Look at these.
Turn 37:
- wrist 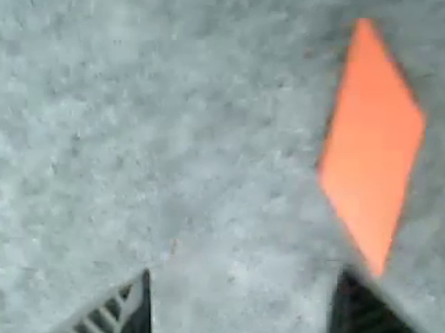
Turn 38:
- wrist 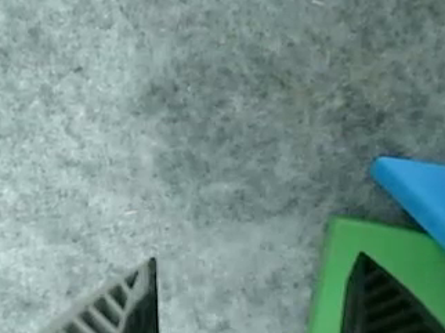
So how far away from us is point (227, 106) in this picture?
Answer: Approx. 5.6 inches
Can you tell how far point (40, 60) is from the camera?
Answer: Approx. 5.6 inches
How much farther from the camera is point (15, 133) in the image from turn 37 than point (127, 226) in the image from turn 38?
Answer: 2.1 inches
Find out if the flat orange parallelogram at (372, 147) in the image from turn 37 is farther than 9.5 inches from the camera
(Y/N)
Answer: N
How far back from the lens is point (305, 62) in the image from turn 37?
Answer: Approx. 7.2 inches
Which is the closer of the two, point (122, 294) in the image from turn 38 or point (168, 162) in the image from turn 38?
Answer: Point (122, 294) in the image from turn 38
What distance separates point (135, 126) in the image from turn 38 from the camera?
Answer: Approx. 5.6 inches
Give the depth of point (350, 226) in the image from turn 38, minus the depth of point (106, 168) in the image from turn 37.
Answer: -2.4 inches
